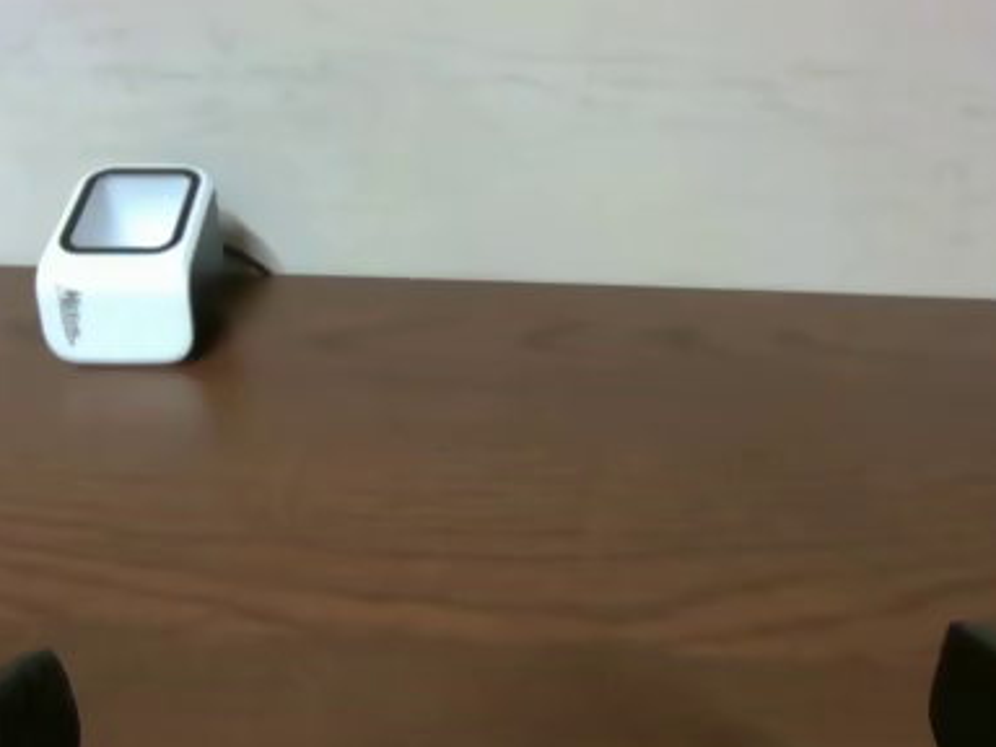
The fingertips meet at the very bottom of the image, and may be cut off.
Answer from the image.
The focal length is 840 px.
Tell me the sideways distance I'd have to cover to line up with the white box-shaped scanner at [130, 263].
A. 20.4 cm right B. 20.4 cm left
B
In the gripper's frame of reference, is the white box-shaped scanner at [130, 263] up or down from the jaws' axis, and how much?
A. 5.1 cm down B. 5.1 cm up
A
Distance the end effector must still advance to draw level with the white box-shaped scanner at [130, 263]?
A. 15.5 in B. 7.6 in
A
